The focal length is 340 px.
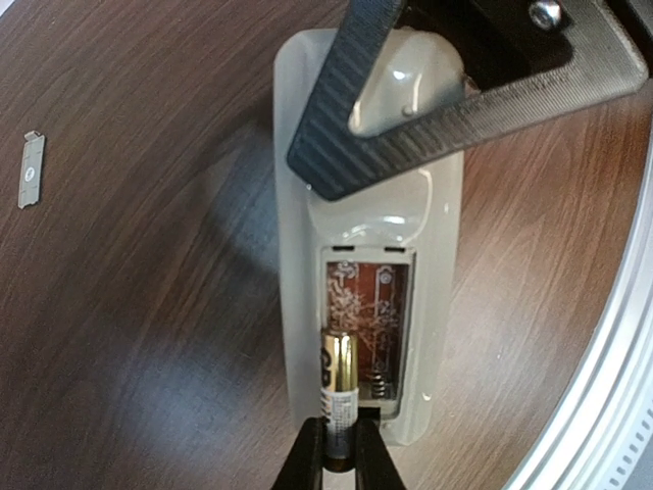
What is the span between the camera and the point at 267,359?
18.4 centimetres

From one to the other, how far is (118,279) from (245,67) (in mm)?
162

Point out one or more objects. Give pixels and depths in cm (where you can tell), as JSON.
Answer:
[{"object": "gold-and-whitish battery", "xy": [341, 383], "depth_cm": 8.4}, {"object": "white remote control", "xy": [439, 255], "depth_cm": 8.4}, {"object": "small grey battery cover", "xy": [33, 169]}]

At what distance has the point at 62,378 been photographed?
173mm

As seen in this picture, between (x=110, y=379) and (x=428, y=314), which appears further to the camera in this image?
(x=110, y=379)

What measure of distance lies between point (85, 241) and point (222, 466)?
16.8 cm

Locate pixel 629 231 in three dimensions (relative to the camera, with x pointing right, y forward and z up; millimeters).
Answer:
(236, 207, 19)

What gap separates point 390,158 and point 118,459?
24.2cm

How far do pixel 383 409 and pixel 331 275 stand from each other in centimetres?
4.7

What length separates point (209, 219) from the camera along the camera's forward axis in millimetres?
192

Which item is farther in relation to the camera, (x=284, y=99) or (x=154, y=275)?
(x=154, y=275)

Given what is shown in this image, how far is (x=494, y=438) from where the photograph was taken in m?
0.183

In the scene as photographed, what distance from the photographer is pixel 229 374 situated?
7.14 inches

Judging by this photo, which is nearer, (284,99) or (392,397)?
(284,99)

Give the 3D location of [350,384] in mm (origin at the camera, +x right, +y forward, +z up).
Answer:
(4, 85, -33)

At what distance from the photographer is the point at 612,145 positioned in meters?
0.216

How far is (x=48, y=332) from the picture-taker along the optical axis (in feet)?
0.580

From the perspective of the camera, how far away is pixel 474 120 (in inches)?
2.42
